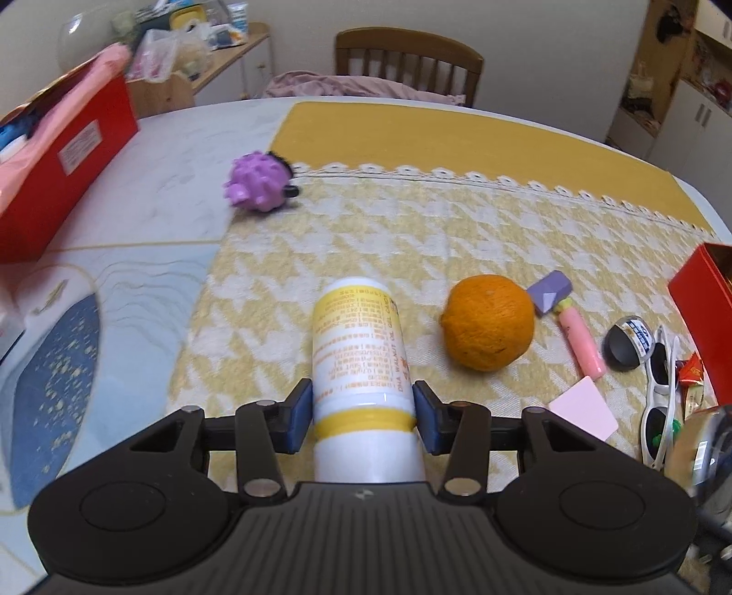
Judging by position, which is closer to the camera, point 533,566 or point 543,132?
point 533,566

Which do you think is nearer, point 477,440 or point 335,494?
point 335,494

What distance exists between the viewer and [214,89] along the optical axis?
19.80 inches

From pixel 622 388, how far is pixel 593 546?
0.207m

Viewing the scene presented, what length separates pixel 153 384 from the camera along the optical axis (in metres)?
0.179

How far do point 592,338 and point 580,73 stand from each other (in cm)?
122.2

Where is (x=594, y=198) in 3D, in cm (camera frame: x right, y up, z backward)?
(26.5, 12.2, -31.3)

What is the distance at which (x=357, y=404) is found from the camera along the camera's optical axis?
123 millimetres

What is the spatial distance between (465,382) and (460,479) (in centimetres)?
13.1

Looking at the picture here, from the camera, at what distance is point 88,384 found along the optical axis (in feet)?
0.571

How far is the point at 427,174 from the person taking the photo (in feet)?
1.007

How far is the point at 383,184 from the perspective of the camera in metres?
0.294

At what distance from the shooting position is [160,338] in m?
0.199

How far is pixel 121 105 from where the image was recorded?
13.04 inches

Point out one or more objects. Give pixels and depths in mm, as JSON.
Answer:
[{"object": "white bottle", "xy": [361, 366], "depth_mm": 135}, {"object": "cloth", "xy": [457, 219], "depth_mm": 269}, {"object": "orange", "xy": [489, 322], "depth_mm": 161}]

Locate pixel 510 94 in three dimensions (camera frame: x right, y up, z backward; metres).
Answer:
(0.509, 0.727, -0.938)

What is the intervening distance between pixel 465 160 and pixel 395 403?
0.294 meters

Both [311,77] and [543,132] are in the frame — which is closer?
[543,132]
